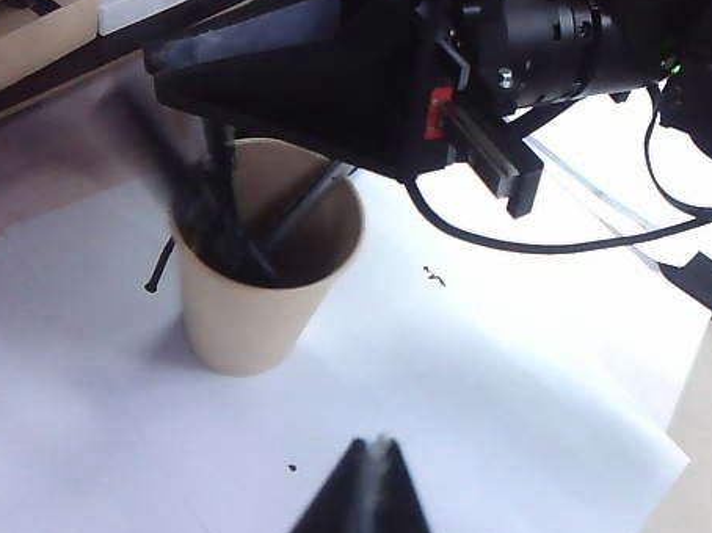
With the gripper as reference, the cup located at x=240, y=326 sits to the left.
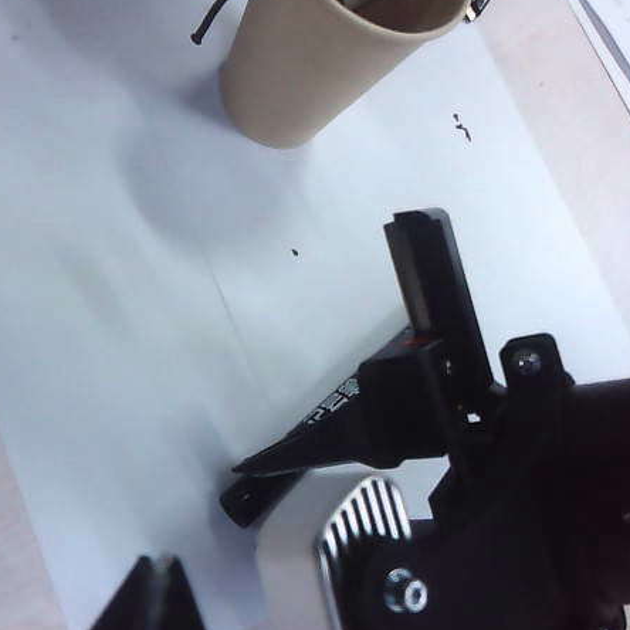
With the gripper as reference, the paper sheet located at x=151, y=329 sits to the left.
